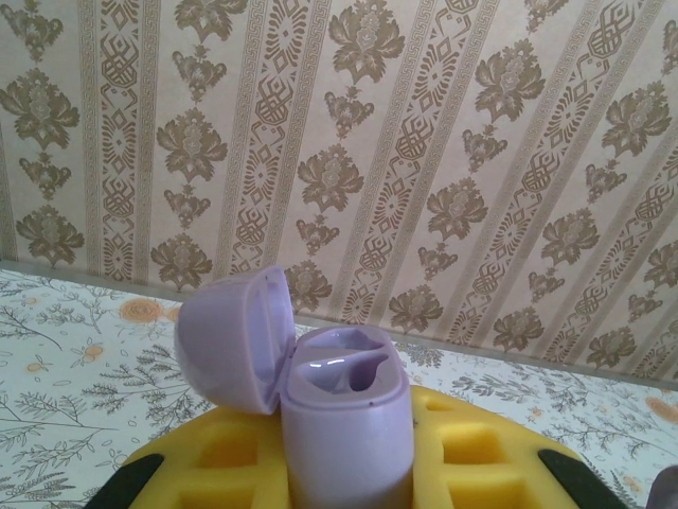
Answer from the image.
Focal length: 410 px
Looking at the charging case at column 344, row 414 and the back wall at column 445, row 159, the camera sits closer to the charging case.
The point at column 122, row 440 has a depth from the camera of 29.7cm.
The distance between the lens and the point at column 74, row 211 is 43.9cm.
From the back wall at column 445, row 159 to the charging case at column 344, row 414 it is 40.2cm.
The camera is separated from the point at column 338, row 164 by 42.3cm.
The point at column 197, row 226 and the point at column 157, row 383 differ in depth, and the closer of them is the point at column 157, row 383.
